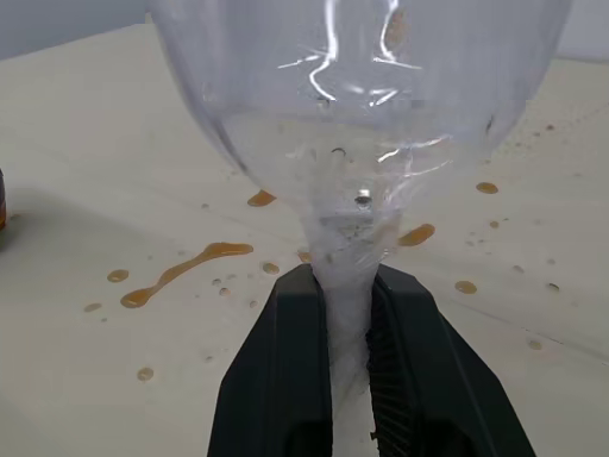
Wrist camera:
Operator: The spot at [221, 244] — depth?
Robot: 23.1 centimetres
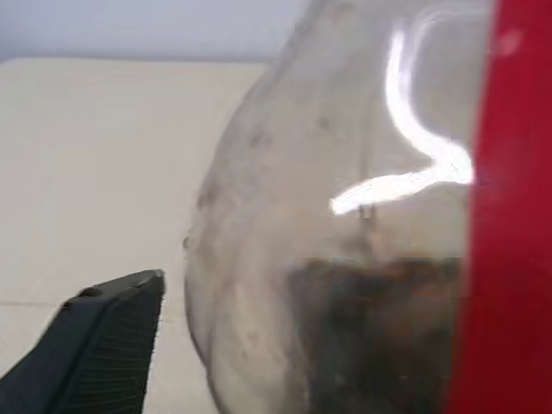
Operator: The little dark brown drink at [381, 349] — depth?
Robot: 8.7 centimetres
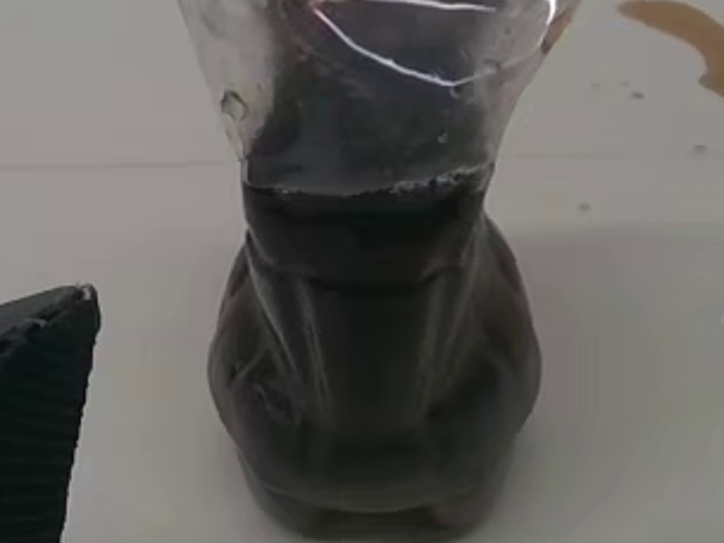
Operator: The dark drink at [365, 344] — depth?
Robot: 12.4 centimetres
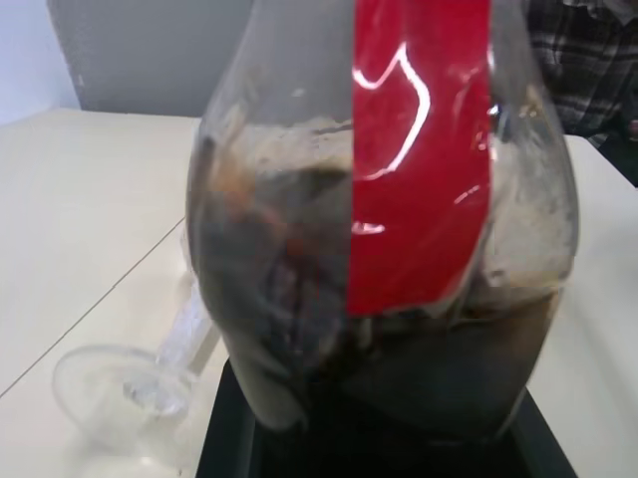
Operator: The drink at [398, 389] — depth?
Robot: 6.8 centimetres
